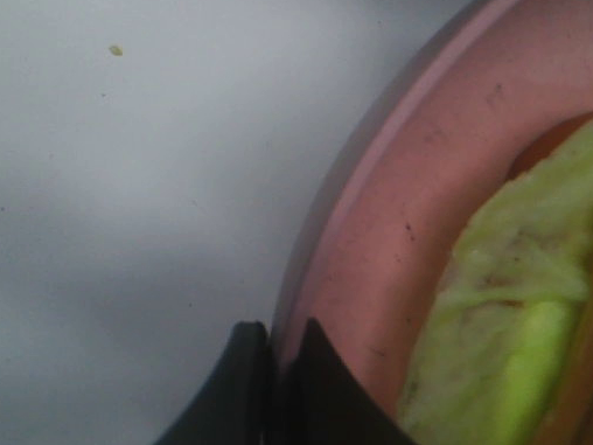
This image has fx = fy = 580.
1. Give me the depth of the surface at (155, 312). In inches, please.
8.9 in
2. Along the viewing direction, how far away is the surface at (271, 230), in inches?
9.4 in
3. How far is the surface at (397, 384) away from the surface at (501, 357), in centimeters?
2.6 cm
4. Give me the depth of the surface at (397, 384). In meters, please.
0.138 m
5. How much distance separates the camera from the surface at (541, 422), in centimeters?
12.1 cm
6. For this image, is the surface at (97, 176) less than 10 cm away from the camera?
no
